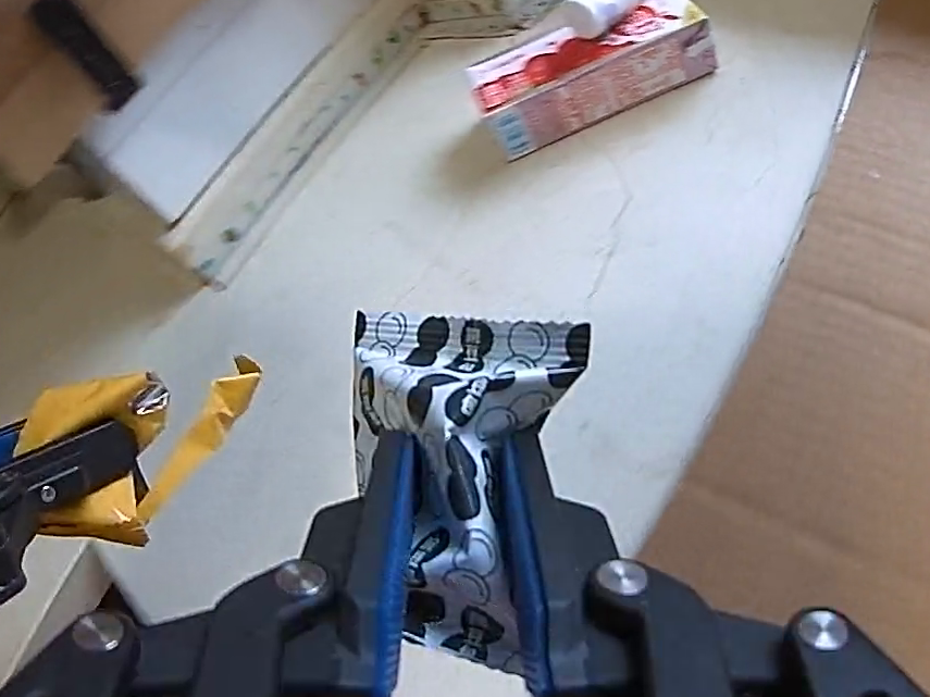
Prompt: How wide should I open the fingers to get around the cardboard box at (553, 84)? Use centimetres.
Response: 4.5

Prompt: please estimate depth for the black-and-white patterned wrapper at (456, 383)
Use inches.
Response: 4.5

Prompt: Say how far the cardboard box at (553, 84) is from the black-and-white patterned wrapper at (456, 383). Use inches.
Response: 10.2

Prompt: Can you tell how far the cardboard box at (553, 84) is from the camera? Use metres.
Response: 0.339

